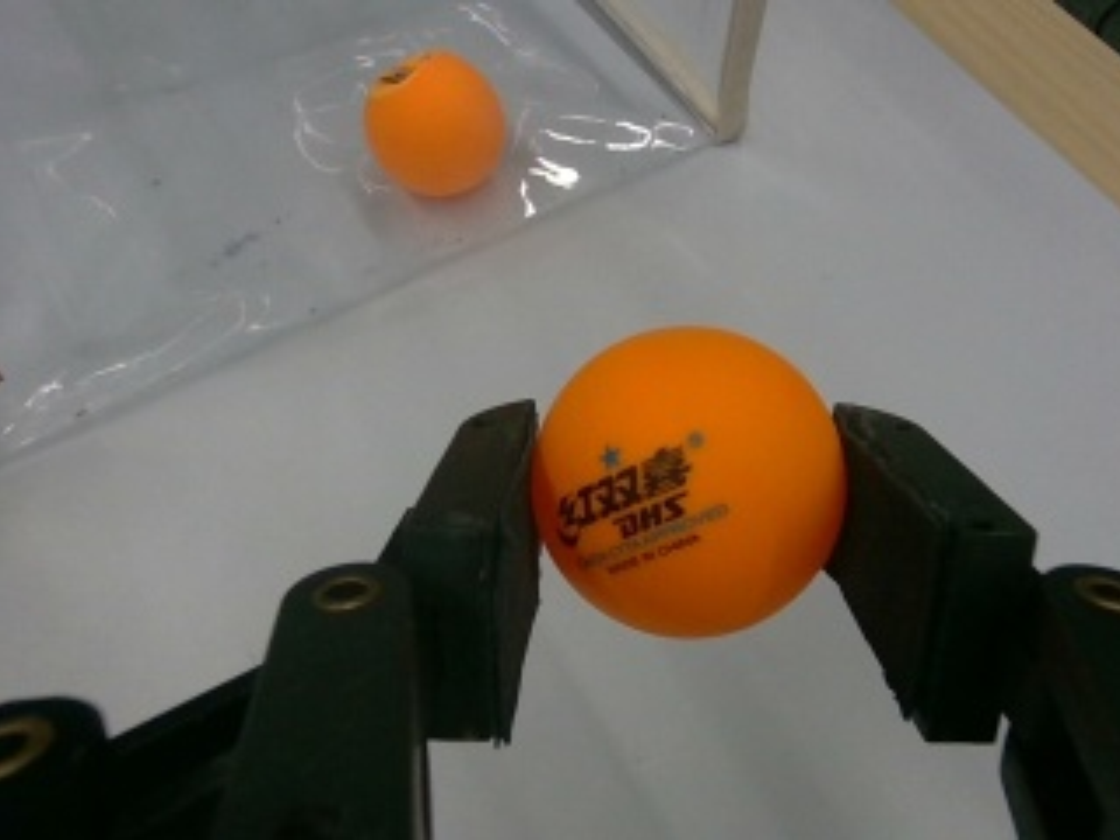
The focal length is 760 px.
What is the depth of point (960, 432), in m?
0.216
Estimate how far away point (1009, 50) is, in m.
0.324
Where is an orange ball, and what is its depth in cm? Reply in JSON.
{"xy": [687, 477], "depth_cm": 6.8}
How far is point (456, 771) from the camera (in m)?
0.168
